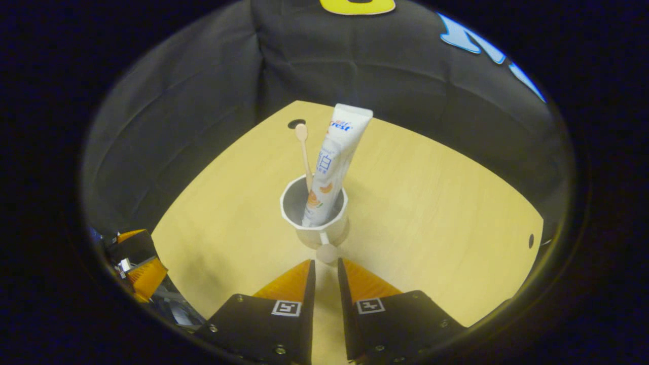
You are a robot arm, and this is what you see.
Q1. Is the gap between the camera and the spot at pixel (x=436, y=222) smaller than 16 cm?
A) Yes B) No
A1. B

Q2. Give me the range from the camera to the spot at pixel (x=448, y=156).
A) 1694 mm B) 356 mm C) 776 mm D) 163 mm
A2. B

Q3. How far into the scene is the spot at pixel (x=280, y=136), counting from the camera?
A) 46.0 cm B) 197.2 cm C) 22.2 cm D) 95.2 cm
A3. A

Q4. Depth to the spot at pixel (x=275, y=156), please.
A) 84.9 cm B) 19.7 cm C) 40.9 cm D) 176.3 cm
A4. C

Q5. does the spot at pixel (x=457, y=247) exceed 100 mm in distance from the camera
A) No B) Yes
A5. B

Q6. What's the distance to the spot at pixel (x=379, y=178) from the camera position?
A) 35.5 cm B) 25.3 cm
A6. A

